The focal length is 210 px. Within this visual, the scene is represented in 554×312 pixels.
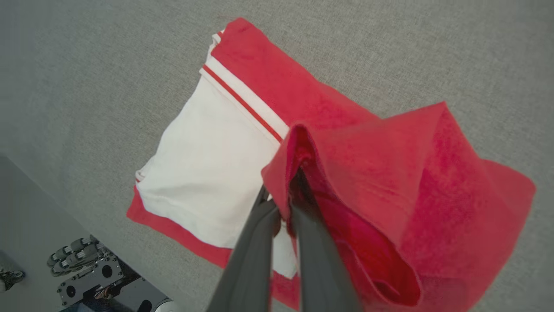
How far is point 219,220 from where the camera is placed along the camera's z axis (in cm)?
16.0

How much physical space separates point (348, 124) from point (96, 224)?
26.8 cm

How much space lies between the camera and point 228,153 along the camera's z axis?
168mm

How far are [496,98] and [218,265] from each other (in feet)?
0.852

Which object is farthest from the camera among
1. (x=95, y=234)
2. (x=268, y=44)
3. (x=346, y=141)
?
(x=95, y=234)

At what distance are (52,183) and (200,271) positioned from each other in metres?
0.200

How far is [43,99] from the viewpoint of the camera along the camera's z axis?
0.223 meters

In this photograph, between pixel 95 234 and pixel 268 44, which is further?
pixel 95 234

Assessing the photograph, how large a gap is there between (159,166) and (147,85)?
0.285 feet

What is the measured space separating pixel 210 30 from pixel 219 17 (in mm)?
14

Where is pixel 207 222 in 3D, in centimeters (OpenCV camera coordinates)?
(-5.2, 5.1, 16.0)

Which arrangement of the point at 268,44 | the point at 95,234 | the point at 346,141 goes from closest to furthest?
the point at 346,141
the point at 268,44
the point at 95,234

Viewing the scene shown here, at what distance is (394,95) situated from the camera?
0.165 meters

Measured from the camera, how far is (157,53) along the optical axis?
0.197 m

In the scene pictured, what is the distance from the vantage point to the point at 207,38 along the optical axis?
0.625 ft

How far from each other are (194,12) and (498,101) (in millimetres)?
268

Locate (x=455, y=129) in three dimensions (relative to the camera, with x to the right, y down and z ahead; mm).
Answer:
(134, -19, 154)

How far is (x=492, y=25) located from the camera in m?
0.164

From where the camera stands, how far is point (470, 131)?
15.6 centimetres

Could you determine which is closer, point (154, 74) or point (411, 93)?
point (411, 93)

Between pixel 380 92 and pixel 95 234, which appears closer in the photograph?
pixel 380 92

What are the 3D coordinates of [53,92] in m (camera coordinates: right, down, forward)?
(-0.242, -0.069, 0.220)

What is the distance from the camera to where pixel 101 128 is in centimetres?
20.6
